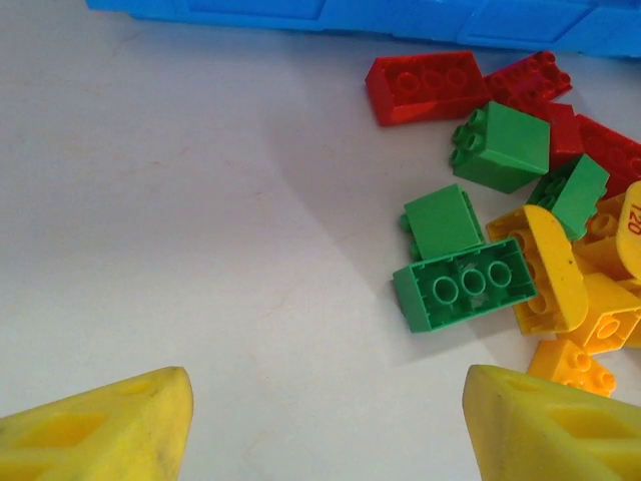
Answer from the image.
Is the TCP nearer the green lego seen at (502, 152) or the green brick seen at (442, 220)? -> green brick
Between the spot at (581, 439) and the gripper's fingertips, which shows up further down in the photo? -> the spot at (581, 439)
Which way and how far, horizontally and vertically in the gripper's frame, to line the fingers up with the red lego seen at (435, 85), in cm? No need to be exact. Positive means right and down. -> [6, -5]
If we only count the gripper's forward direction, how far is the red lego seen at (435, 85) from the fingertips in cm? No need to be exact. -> 17
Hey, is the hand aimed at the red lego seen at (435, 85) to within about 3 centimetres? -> no
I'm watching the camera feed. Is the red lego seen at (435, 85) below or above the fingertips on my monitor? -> above
